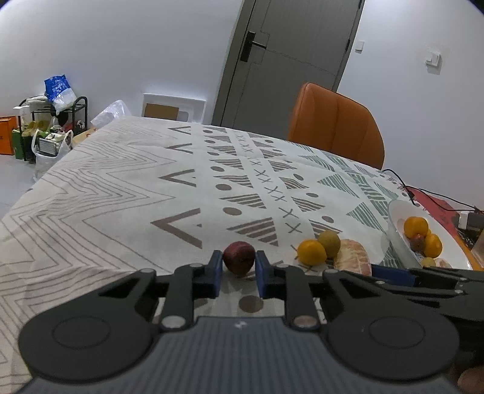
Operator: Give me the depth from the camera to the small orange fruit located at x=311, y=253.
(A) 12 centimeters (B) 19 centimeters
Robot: (B) 19 centimeters
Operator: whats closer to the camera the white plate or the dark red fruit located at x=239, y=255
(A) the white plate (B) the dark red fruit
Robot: (B) the dark red fruit
